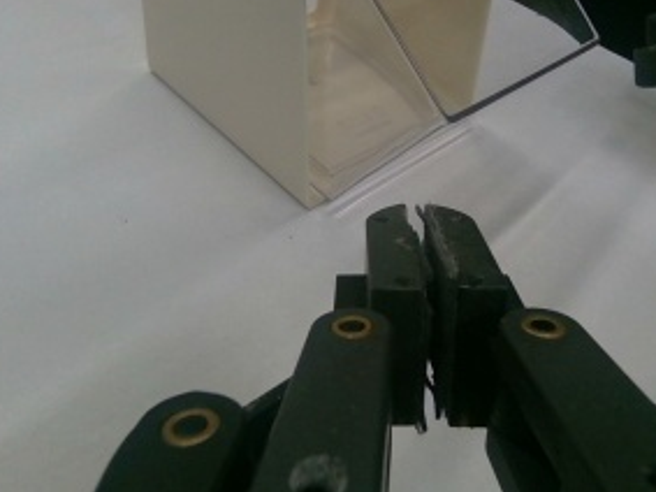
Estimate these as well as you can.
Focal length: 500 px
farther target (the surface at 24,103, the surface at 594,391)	the surface at 24,103
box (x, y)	337,68
